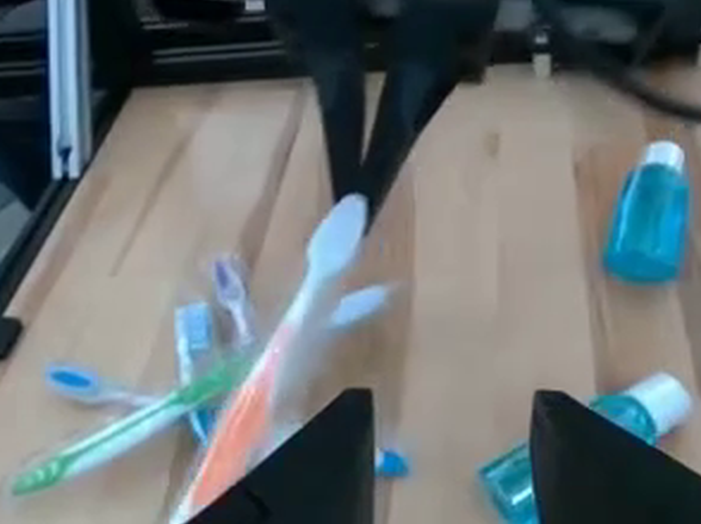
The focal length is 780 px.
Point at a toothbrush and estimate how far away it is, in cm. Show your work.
Location: (127, 432)
Edges: (20, 494), (250, 363)
Size in the image = √((250 - 20)² + (494 - 363)²) = 265 px
Physical size ≈ 11.3 cm
Depth = focal length · physical size / size in the image = 780 · 11.3 / 265 = 33.3 cm
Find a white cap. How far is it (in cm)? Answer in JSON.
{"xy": [661, 394], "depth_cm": 31.8}
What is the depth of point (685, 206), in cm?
40.2
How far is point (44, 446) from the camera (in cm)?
36.7
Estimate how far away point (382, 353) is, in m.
0.379
